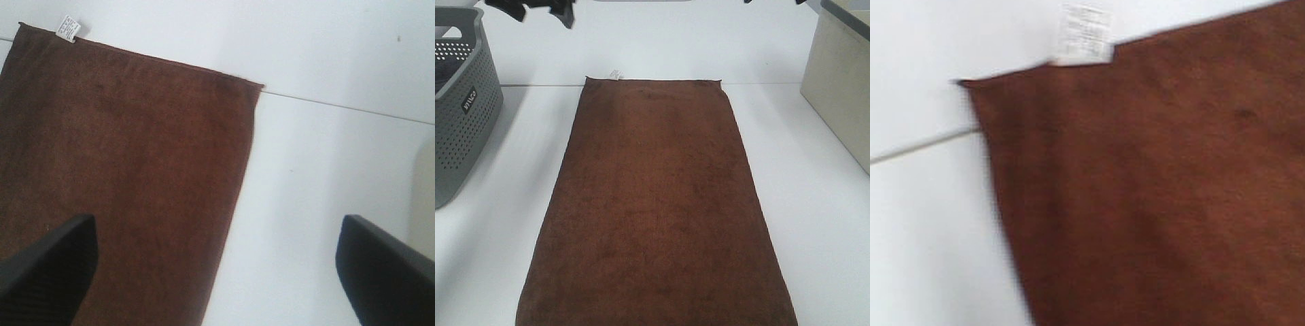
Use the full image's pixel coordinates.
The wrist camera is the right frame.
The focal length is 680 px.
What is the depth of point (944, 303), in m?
0.330
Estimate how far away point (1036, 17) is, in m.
0.364
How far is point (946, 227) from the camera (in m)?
0.338
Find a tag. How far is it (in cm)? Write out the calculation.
Location: (1084, 35)
Endpoints: (1057, 35), (1109, 35)
Size in pixels = 1109 - 1057 = 52 px
Real size: about 2.8 cm
Distance = focal length * real size / size in pixels = 680 * 2.8 / 52 = 36.6 cm
